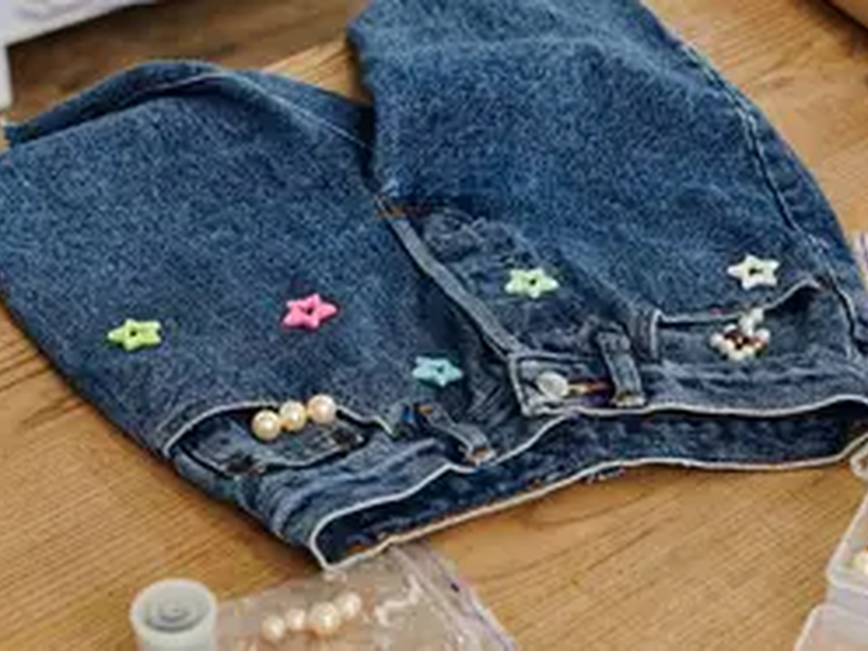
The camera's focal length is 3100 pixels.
* **Euclidean point [589, 323]–the jean pocket at [271, 453]:** 0.23 m.
* **the jean pocket at [271, 453] distance from lens:** 1.84 m.
* **point [257, 117] observed depth:** 2.09 m.
* **camera-to-point [537, 236] distance:** 2.02 m.
* **viewer distance to point [701, 484]:** 1.89 m.
* **estimated depth of point [589, 323]:** 1.93 m.
* **direct distance point [537, 236]–point [701, 484]:** 0.23 m.
